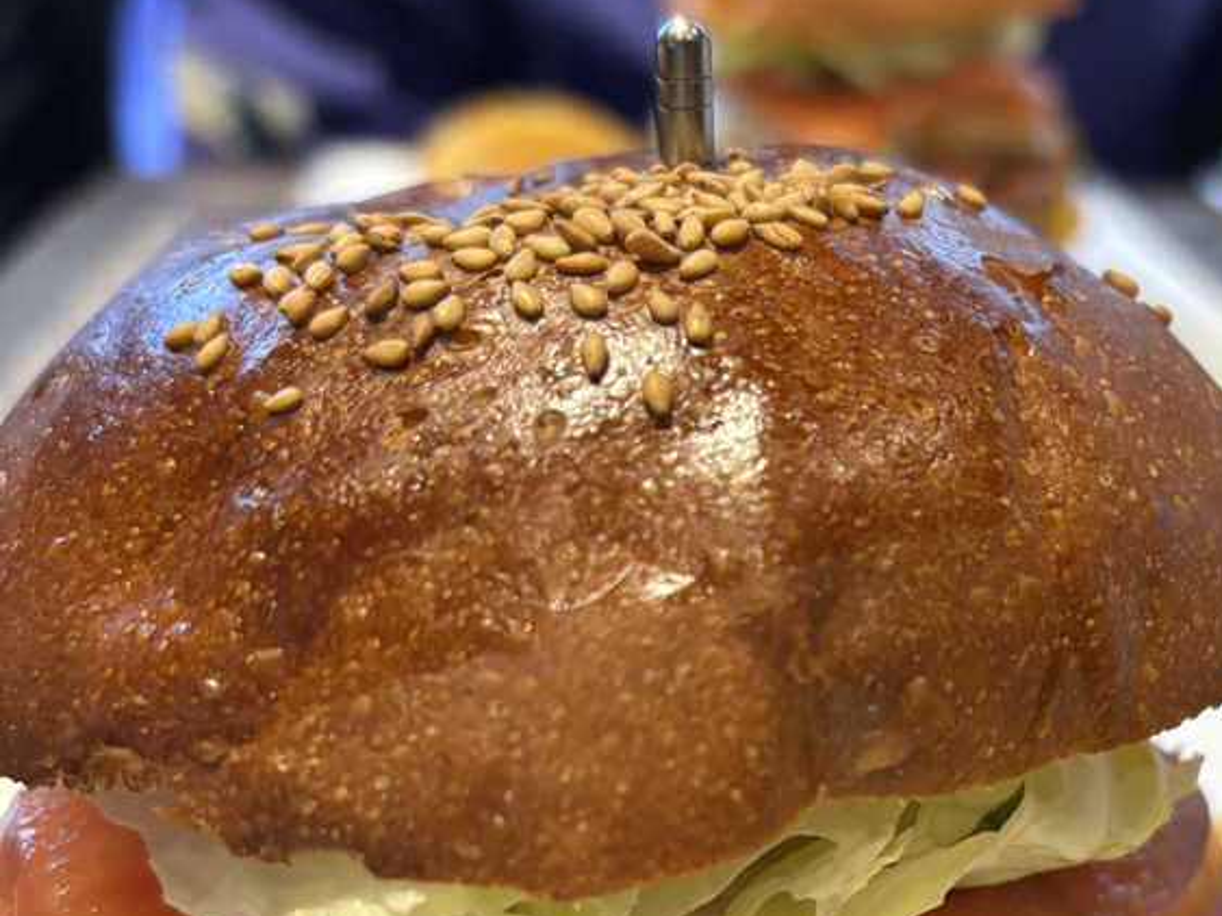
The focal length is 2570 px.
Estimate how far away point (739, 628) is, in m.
0.20
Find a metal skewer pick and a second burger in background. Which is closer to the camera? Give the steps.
Metal skewer pick: pixel (684, 94), depth ≈ 23.9 cm
Second burger in background: pixel (890, 1), depth ≈ 55.1 cm
Comparison: 23.9 < 55.1
Closer: metal skewer pick
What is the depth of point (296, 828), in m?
0.20
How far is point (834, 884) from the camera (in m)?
0.21
